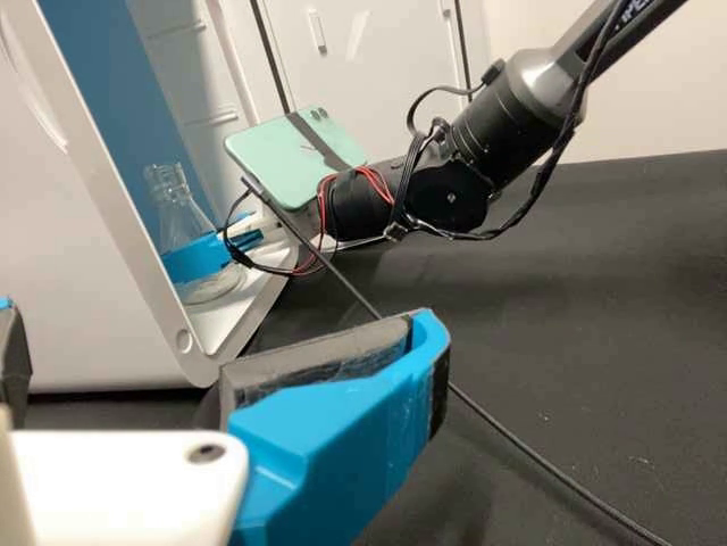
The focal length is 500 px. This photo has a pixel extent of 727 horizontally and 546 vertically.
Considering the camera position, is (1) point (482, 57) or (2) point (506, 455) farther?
(1) point (482, 57)

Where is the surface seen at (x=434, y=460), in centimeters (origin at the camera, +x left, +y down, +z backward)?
(-4.5, 11.4, -31.5)

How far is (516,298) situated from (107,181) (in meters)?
0.332

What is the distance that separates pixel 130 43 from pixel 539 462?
508mm

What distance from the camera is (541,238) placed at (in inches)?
20.97

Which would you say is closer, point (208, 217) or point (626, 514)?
point (626, 514)

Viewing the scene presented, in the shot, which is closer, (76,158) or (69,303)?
(76,158)

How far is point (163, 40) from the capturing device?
51.5 cm

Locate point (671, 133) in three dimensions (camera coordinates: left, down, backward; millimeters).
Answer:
(-378, -171, -626)

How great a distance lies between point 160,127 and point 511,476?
46.2 cm

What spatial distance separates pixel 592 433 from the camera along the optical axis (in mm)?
304

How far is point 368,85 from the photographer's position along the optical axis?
562 mm

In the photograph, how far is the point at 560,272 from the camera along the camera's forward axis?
46.5 cm

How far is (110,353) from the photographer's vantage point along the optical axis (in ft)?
1.336

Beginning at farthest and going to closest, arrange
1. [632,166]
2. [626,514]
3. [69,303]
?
[632,166] → [69,303] → [626,514]

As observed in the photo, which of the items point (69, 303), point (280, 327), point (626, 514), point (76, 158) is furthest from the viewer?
point (280, 327)

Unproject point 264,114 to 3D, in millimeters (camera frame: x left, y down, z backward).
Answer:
(104, -172, -547)

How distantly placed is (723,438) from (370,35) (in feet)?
1.538

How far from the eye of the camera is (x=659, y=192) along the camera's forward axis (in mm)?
553

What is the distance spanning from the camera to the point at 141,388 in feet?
1.420

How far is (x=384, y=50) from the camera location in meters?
0.551

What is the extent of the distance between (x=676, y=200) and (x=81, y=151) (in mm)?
540

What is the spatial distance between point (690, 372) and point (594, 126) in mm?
425
